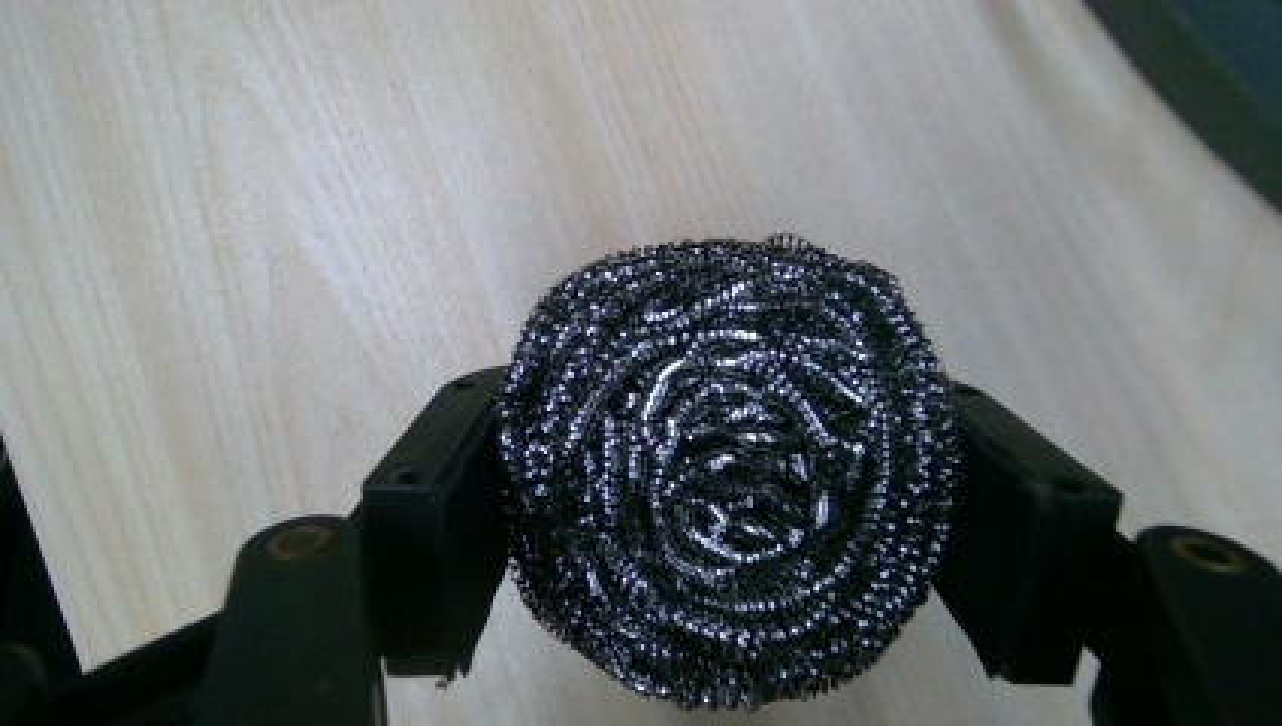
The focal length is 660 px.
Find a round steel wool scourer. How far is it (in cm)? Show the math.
Position in the image: (727, 440)
Edges: (509, 497), (956, 448)
Span in the image = √((956 - 509)² + (497 - 448)²) = 450 px
True span ≈ 4.7 cm
Distance from the camera = focal length · true span / span in the image = 660 · 4.7 / 450 = 6.9 cm
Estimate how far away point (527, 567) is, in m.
0.07
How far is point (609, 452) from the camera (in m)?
0.07
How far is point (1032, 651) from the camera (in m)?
0.06
